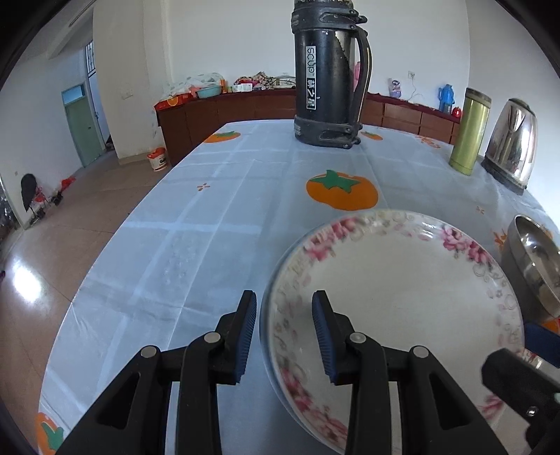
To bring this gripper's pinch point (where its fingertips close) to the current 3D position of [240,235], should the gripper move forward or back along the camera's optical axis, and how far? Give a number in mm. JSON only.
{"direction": "forward", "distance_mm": 70}

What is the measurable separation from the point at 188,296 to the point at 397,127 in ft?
7.307

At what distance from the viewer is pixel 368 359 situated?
2.42 inches

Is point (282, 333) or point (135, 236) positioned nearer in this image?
point (282, 333)

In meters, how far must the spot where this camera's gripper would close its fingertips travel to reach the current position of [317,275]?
0.028

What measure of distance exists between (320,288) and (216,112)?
7.488 feet

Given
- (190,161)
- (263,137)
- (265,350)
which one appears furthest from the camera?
(263,137)

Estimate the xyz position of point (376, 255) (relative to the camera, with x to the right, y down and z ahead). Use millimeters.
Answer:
(72, 11, 153)

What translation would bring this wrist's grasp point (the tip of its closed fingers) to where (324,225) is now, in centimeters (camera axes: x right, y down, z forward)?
(3.0, -4.6, 1.7)

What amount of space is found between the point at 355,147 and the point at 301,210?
9.15 inches

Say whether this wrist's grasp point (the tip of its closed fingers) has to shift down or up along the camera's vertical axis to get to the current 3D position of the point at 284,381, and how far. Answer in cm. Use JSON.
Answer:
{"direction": "down", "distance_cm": 2.4}

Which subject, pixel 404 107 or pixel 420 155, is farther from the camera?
pixel 404 107

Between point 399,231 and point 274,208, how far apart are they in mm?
128

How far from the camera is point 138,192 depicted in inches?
78.35

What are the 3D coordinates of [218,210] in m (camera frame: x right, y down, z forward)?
(-0.071, -0.034, 0.231)

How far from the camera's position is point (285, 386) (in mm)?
75

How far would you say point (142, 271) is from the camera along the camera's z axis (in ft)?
0.565

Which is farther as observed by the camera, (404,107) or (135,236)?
(404,107)

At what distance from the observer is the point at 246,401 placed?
0.326 ft

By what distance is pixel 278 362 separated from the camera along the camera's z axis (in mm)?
84

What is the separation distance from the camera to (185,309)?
0.478 feet

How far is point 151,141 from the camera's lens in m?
2.498

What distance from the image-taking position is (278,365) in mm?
82

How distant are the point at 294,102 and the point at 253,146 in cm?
174.9

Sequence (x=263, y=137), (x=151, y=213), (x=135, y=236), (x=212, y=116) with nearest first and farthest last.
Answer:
1. (x=135, y=236)
2. (x=151, y=213)
3. (x=263, y=137)
4. (x=212, y=116)

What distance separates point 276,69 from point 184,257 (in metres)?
2.449

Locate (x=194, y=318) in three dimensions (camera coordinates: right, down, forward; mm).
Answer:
(-64, 56, 140)
